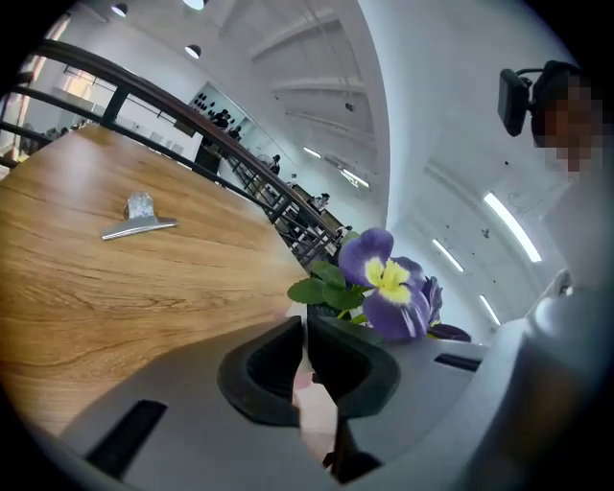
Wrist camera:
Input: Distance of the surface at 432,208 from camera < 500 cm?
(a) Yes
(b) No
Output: (a) Yes
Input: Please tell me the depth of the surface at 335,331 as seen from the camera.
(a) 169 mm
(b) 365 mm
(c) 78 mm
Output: (c) 78 mm
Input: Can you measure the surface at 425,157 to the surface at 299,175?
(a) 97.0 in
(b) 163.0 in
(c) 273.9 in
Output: (b) 163.0 in
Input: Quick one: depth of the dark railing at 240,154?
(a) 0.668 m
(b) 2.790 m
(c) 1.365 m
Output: (a) 0.668 m
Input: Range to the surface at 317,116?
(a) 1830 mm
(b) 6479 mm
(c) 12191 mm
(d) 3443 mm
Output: (d) 3443 mm
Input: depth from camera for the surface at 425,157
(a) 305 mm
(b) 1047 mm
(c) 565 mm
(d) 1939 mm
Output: (d) 1939 mm
